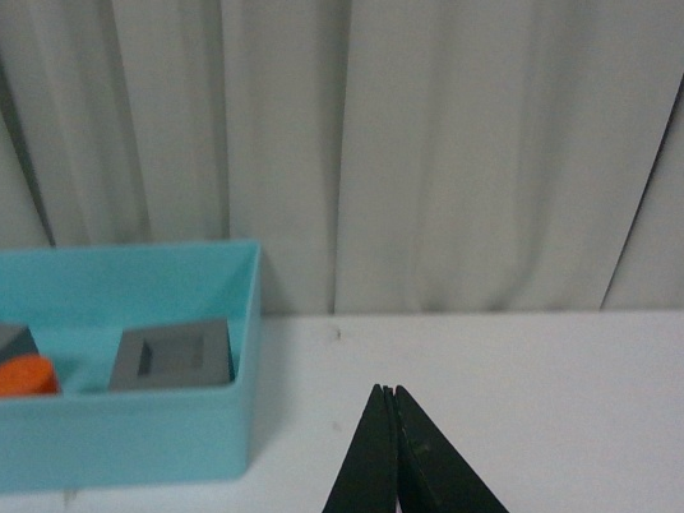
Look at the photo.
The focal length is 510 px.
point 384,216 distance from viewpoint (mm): 529
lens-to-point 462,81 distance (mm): 474
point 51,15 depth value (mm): 422
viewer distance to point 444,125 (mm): 493
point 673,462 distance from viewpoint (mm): 417
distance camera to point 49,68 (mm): 438
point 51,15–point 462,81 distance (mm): 357
